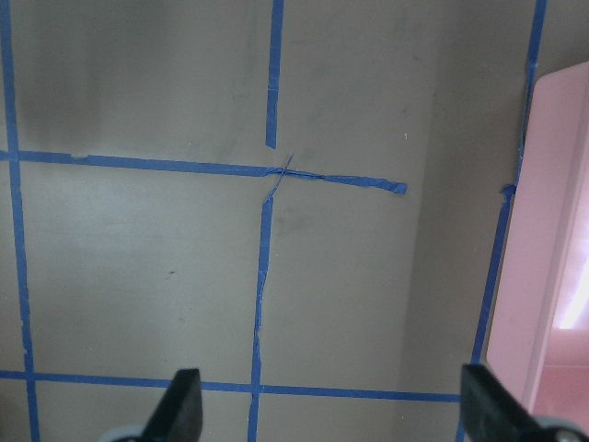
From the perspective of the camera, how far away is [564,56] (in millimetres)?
390

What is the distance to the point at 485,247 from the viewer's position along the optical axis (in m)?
0.432

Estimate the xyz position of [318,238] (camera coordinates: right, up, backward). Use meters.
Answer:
(0.023, -0.016, -0.427)

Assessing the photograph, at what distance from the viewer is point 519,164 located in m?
0.410

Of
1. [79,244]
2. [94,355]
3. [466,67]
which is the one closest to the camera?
[466,67]

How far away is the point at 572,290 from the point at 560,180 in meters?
0.164

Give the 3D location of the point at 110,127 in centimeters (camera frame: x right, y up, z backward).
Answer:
(-17.2, 8.9, -39.8)

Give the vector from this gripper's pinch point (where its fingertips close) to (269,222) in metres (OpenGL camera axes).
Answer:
(-0.038, 0.058, -0.262)

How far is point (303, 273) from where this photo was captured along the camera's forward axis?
0.435 m

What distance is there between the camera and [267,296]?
17.34 inches

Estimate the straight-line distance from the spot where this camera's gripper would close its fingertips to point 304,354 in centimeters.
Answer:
30.7

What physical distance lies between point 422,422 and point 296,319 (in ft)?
0.624

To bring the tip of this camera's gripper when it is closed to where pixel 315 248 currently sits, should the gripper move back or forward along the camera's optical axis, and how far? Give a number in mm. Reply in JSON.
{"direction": "forward", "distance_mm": 269}

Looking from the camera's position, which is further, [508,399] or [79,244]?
[79,244]

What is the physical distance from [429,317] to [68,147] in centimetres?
39.6

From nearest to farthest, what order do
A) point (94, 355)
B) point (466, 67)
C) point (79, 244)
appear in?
point (466, 67) → point (79, 244) → point (94, 355)

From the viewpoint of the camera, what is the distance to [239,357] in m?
0.456

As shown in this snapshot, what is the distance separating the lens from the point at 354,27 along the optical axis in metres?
0.381

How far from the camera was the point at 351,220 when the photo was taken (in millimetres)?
423

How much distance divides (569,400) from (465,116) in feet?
1.006

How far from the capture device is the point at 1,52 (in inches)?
15.00

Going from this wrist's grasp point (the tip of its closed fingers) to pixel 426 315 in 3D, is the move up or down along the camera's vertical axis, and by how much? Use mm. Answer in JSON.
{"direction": "down", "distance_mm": 40}

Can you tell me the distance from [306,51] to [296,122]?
64 millimetres

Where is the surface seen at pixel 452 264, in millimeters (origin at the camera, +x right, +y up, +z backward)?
(160, -43, -436)

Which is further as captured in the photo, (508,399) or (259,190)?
(259,190)

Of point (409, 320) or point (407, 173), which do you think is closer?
point (407, 173)
